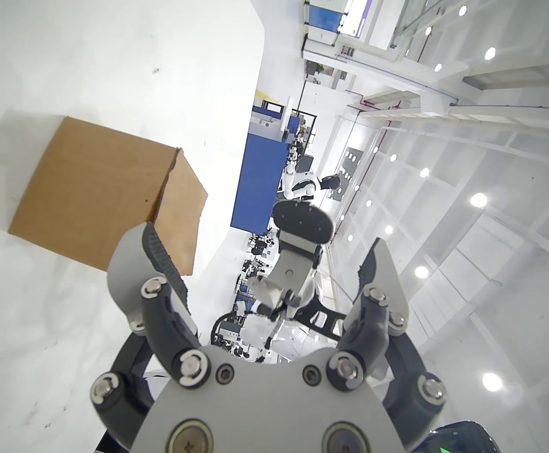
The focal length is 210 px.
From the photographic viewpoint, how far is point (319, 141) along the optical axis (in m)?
8.193

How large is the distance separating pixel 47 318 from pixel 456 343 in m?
9.323

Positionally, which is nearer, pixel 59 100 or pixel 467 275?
pixel 59 100

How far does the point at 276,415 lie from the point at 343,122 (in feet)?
31.101

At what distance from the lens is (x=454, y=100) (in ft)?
20.059

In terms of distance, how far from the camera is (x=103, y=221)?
0.375ft

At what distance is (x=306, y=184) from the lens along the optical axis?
2489 mm

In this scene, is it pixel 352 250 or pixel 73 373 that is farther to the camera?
pixel 352 250

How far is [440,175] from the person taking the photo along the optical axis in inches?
291.81

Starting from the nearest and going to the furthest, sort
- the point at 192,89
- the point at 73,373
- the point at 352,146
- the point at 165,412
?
1. the point at 165,412
2. the point at 73,373
3. the point at 192,89
4. the point at 352,146

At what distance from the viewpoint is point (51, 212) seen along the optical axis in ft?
0.380

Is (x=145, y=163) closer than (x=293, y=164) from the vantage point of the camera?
Yes

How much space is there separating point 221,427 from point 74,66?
20.1 cm

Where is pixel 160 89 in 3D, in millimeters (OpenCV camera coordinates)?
(-110, -147, 203)

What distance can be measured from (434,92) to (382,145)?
2701mm

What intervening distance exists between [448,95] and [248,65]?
357.15 inches

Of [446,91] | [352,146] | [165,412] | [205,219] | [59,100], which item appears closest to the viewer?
[165,412]

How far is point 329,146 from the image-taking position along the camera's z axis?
8.225m

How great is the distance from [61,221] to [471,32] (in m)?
9.480

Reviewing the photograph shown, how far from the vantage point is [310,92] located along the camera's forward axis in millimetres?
7613

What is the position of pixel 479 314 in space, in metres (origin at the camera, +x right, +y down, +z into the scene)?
(6.663, 2.582, 5.931)

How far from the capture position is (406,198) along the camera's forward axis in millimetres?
7858

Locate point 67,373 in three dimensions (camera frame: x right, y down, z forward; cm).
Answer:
(-19.6, 13.9, 18.2)
